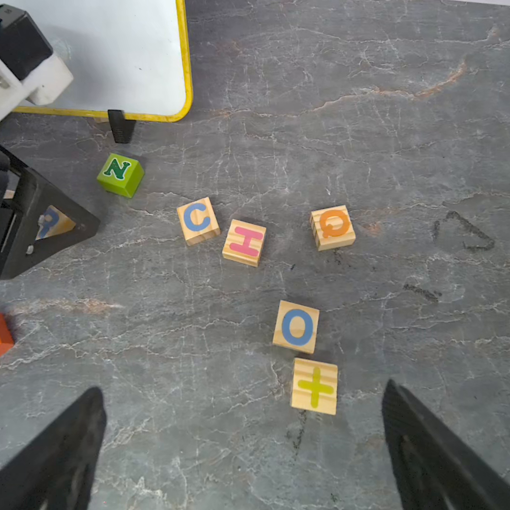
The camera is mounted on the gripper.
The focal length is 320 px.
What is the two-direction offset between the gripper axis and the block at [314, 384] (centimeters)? The gripper should go 4.9 cm right and 10.2 cm down.
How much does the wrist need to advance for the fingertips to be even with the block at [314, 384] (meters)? Something like 0.090 m.
